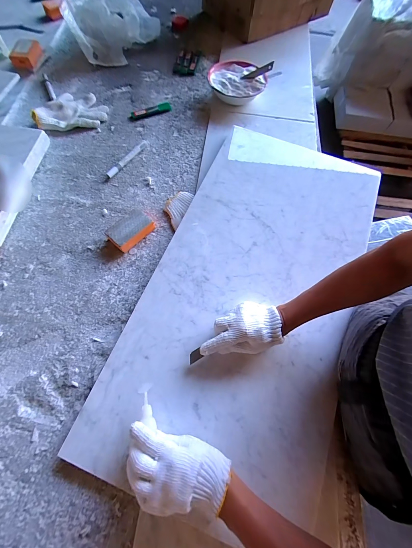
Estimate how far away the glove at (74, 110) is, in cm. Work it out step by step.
Edges: (31, 115), (108, 108)
True size ≈ 21.6 cm
Apparent size = √((108 − 31)² + (115 − 108)²) = 77 px
Focal length ≈ 240 px
Distance from the camera = focal length × true size / apparent size = 240 × 21.6 / 77 = 67.3 cm
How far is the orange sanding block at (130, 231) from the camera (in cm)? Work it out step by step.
Edges: (113, 244), (147, 215)
True size ≈ 10.0 cm
Apparent size = √((147 − 113)² + (244 − 215)²) = 45 px
Distance from the camera = focal length × true size / apparent size = 240 × 10.0 / 45 = 53.3 cm
